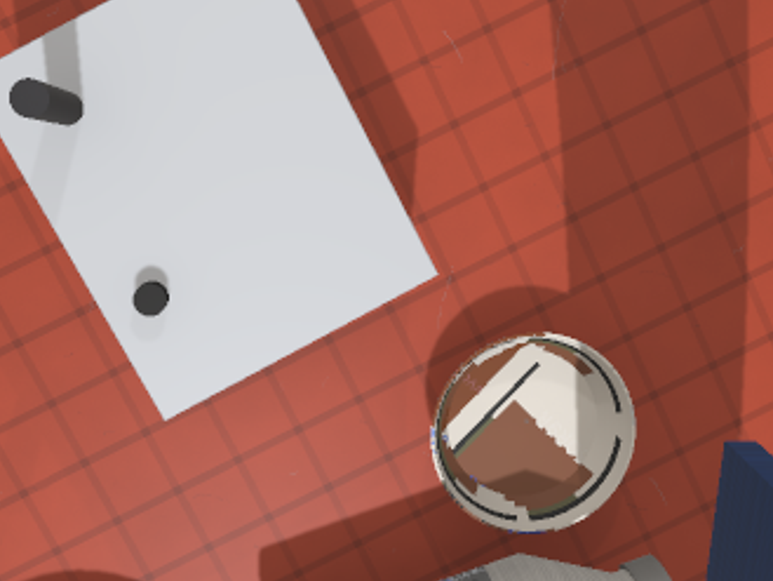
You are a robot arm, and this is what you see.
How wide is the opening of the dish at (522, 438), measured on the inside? 0.086m
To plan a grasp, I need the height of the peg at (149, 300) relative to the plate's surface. 0.006m
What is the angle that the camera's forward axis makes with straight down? 13 deg
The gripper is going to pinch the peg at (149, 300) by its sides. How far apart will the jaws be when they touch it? 0.012m
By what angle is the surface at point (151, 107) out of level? 0 deg
